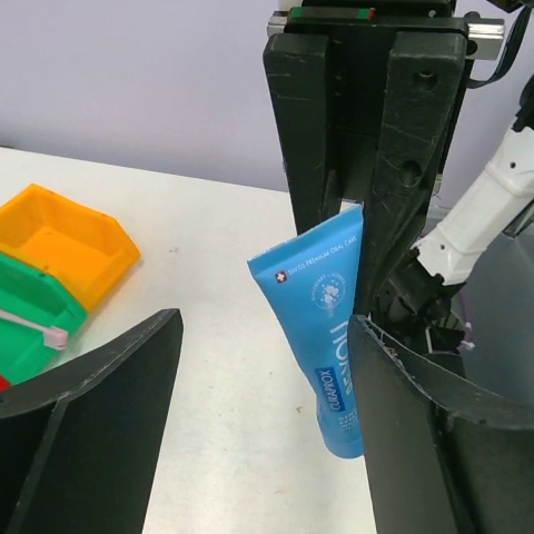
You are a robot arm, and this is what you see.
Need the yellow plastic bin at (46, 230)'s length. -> 18.5 centimetres
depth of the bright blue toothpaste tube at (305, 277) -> 15.2 centimetres
